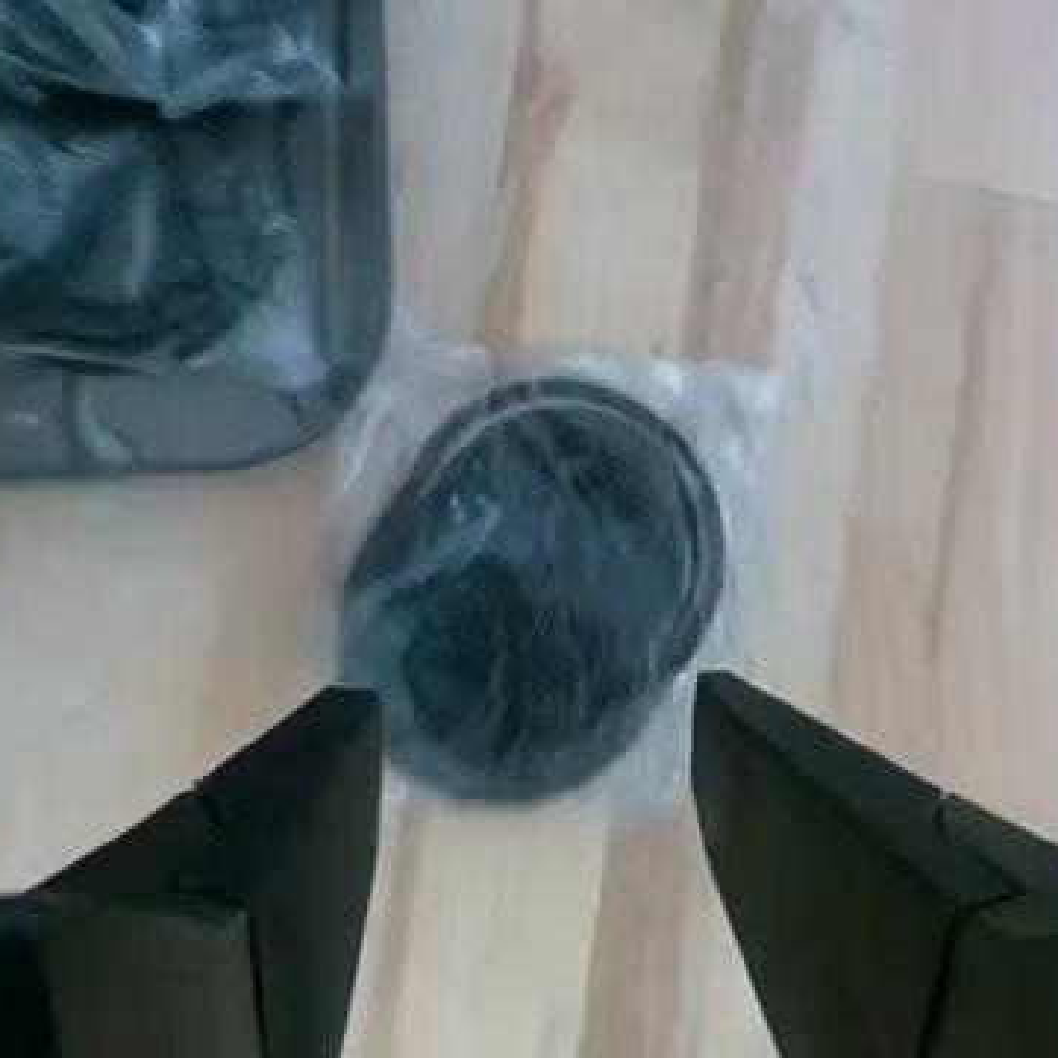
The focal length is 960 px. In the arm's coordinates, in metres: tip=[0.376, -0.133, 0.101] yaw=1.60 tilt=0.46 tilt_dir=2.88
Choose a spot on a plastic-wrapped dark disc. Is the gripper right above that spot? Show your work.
Plastic-wrapped dark disc: at (539, 568)
Where the gripper would land: (429, 666)
Offset right in the image ≈ 0.025 m
Offset up in the image ≈ 0.022 m
Image right, in the arm's axes = (cos(yaw), sin(yaw)) = (cos(1.60), sin(1.60)) = (-0.029, 1.000)
Image up, in the arm's axes = (-sin(yaw), cos(yaw)) = (-1.000, -0.029)
Move = offset right × image right + offset up × image up = 0.025 × (-0.029, 1.000) + 0.022 × (-1.000, -0.029) = (-0.023, 0.024) m
New position = tip + move = (0.376, -0.133) + (-0.023, 0.024) = (0.353, -0.109) m
Length of the move = √((-0.023)² + 0.024²) = 0.033 m
Lined up (within 0.02 m)? 0.033 ≥ 0.02, so no
